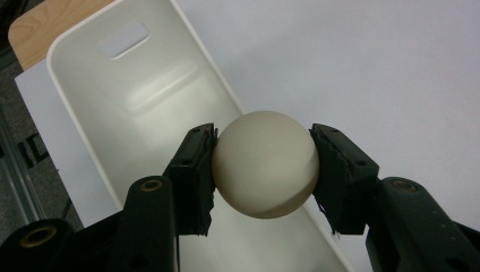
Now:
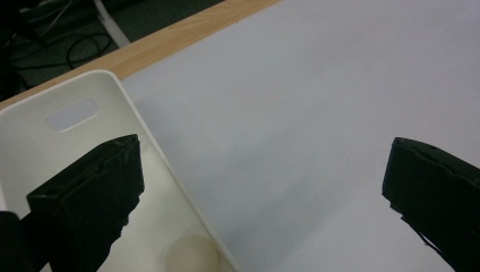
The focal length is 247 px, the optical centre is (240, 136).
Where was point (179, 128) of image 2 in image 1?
[233, 50]
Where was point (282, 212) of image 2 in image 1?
hidden
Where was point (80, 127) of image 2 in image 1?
[132, 53]
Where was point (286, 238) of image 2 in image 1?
hidden
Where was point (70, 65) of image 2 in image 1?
out of view
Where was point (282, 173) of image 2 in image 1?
[348, 110]
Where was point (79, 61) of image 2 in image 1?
out of view
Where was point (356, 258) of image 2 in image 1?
hidden
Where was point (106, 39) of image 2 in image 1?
out of view
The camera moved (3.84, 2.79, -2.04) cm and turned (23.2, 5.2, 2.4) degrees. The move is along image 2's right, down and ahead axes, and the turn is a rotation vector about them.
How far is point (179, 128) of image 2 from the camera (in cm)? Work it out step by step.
Same point in image 1: (233, 50)
Lens distortion: small
With the camera's turn undone = (233, 50) rotated by (-23.2, -5.2, -2.4) degrees = (210, 154)
Shift in x = 210 - 179 = 31 px
Pixels from centre = 210 - 240 = -30 px
Depth = (focal length × move right - pixels from centre × move ahead) / shift = (247 × 3.84 - (-30) × (-2.04)) / 31 = (948.48 - 61.2) / 31 = 887.28 / 31 = 28.6 cm
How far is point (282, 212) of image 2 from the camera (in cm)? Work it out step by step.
Same point in image 1: hidden, so can't triangulate
Estimated depth ≈ 23.1 cm
